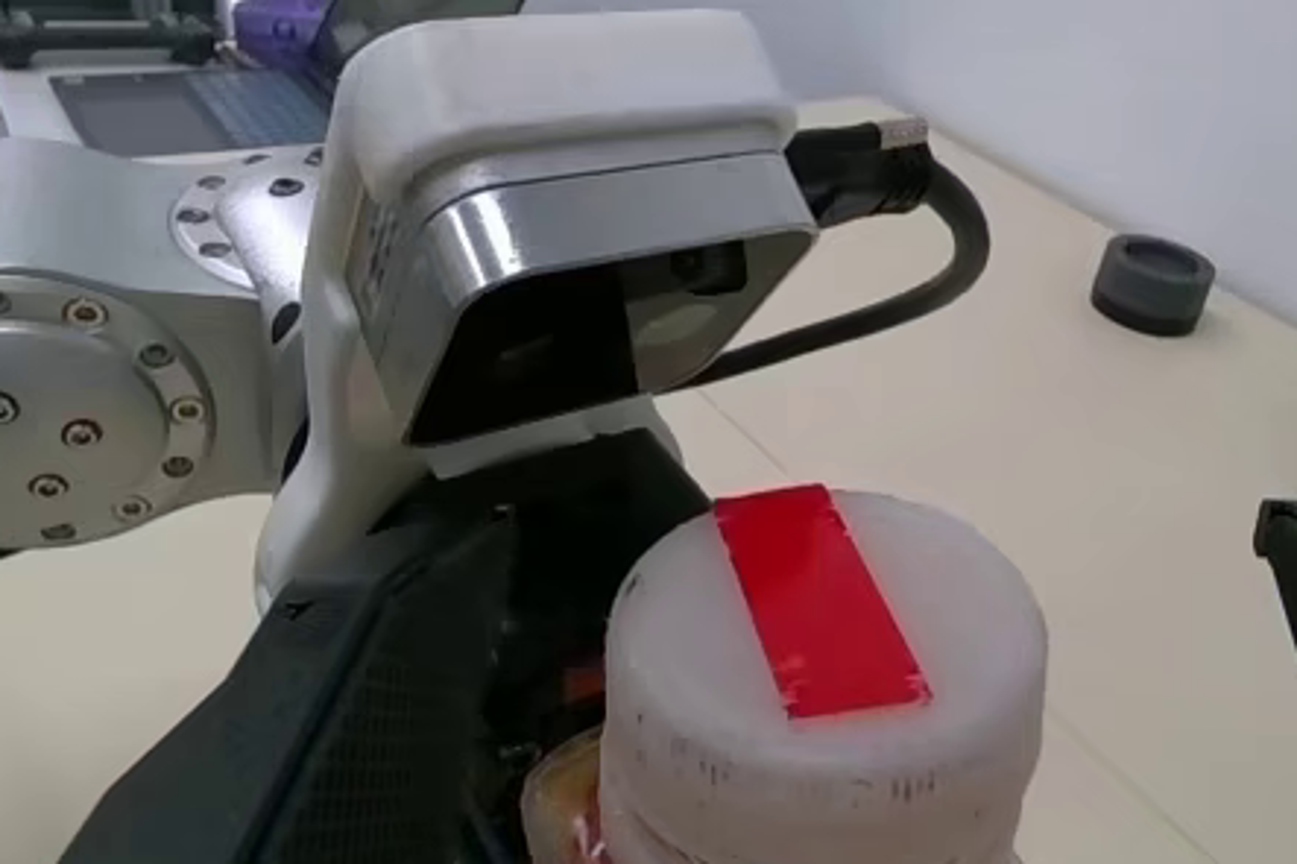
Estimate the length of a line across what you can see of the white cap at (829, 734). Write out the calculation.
Physical size ≈ 3.5 cm
Edge pixels: (606, 725), (1039, 744)
Size in the image = sqrt((1039 - 606)^2 + (744 - 725)^2) = 433 px
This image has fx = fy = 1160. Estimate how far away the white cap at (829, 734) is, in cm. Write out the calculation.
Depth = focal length * physical size / size in the image = 1160 * 3.5 / 433 = 9.4 cm
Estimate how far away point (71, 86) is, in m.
0.973
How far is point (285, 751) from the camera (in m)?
0.064
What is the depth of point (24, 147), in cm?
20.1
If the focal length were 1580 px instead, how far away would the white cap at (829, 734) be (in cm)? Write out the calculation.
Depth = focal length * physical size / size in the image = 1580 * 3.5 / 433 = 12.8 cm
